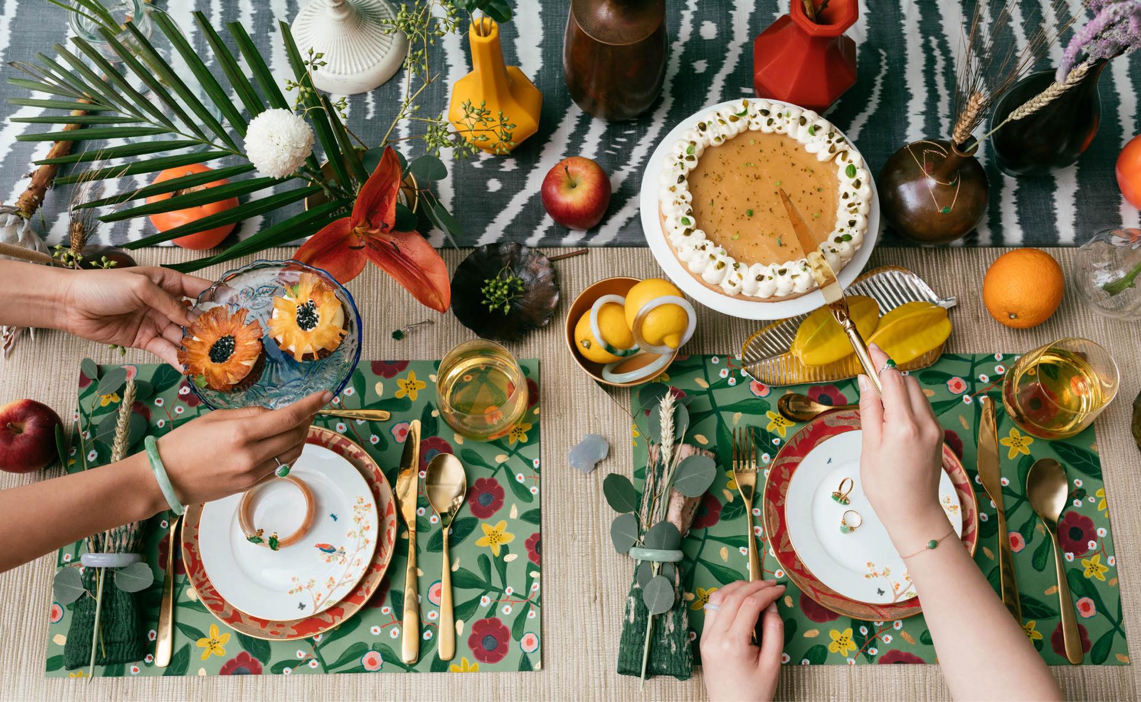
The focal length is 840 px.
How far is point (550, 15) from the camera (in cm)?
94.6
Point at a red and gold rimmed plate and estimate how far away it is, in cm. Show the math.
Location: (331, 611)
Edge pixels: (214, 616), (393, 497)
Size in pixels = sqrt((393 - 214)**2 + (616 - 497)**2) = 215 px
Actual size ~ 19.8 cm
Distance = focal length * actual size / size in pixels = 840 * 19.8 / 215 = 77.4 cm
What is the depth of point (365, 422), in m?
0.834
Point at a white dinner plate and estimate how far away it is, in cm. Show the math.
Location: (694, 282)
Edge pixels: (639, 198), (847, 285)
Size in pixels = sqrt((847 - 639)**2 + (285 - 198)**2) = 225 px
Actual size ~ 21.5 cm
Distance = focal length * actual size / size in pixels = 840 * 21.5 / 225 = 80.3 cm
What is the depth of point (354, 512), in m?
0.795
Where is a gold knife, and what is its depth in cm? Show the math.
Location: (410, 519)
Edge pixels: (410, 424), (410, 661)
Size in pixels = 661 - 424 = 237 px
Actual size ~ 22.7 cm
Distance = focal length * actual size / size in pixels = 840 * 22.7 / 237 = 80.5 cm
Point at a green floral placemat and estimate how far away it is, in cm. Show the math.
Location: (375, 626)
Edge pixels: (60, 550), (540, 544)
Size in pixels = sqrt((540 - 60)**2 + (550 - 544)**2) = 480 px
Actual size ~ 45.6 cm
Distance = focal length * actual size / size in pixels = 840 * 45.6 / 480 = 79.8 cm
